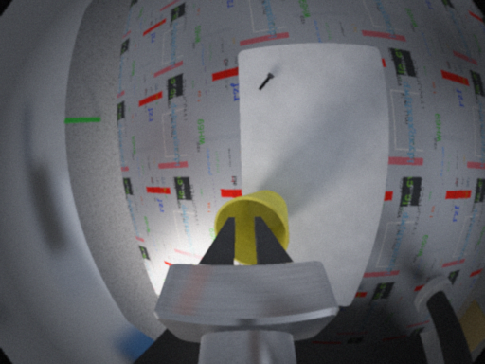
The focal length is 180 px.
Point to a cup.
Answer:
(247, 221)

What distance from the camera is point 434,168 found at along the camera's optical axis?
0.16 meters

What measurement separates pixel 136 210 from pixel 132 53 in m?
0.39

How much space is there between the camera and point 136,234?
41.6 cm

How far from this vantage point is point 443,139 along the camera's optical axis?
143 millimetres

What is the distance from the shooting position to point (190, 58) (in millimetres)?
259

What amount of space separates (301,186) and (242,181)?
8.6cm

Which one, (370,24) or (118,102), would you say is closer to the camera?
(370,24)

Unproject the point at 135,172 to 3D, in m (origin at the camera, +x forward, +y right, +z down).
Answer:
(0.363, -0.240, -0.020)

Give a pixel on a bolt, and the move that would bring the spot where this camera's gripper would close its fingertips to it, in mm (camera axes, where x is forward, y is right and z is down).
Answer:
(266, 81), offset (44, 31, -177)

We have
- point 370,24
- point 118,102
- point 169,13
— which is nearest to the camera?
point 370,24

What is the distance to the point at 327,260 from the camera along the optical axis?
24.7 cm

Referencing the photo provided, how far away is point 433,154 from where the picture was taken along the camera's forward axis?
0.15 metres

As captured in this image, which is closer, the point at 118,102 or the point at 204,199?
the point at 204,199

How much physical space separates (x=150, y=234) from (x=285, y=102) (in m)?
0.40

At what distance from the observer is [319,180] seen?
0.756 feet

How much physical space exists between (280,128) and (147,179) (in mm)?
287

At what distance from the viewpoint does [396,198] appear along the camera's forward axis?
19.2cm

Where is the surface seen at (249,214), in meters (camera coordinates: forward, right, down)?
(0.275, 0.011, 0.050)
